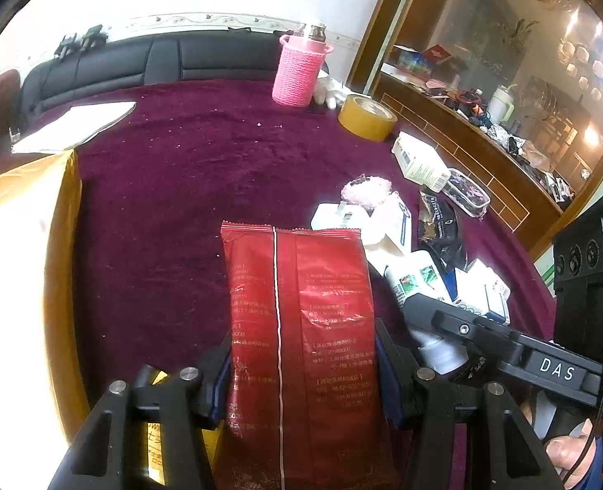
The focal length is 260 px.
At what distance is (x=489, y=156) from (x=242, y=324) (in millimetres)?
1060

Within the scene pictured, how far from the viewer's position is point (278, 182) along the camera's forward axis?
25.3cm

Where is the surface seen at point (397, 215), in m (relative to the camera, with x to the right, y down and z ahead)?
(0.088, -0.028, 0.221)

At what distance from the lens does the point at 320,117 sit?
42.7cm

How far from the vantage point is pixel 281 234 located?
0.128 meters

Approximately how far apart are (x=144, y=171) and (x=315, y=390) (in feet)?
0.823

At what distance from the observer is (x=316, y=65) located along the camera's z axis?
37.2cm

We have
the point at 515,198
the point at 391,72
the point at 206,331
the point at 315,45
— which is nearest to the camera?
the point at 206,331

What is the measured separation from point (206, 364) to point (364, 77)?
1.771 metres

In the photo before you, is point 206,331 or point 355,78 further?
point 355,78

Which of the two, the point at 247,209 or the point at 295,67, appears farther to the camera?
the point at 295,67

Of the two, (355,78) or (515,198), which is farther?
(355,78)

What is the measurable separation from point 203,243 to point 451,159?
1065 mm

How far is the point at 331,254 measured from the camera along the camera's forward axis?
123mm

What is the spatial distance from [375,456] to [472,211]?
1.263ft

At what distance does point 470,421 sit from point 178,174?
278 millimetres

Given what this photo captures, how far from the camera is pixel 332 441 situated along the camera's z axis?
0.071 metres

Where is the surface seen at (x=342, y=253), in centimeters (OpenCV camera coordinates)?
(2.0, 0.4, 12.5)

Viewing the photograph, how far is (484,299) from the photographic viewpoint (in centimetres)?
17.4

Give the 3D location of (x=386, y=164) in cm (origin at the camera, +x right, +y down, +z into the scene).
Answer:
(13.1, -12.6, 36.5)

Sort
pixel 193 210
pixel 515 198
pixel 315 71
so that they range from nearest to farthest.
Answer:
1. pixel 193 210
2. pixel 315 71
3. pixel 515 198

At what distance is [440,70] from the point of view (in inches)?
37.61

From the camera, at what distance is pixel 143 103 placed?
0.329m
